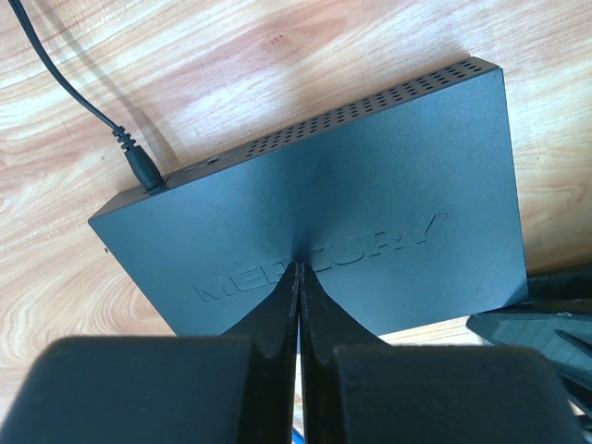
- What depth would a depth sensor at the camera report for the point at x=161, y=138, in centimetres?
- ~15.0 centimeters
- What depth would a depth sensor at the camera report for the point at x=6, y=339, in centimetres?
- ~22.3 centimeters
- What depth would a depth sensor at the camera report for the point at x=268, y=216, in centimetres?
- ~13.6 centimeters
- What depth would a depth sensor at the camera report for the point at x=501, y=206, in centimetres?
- ~12.9 centimeters
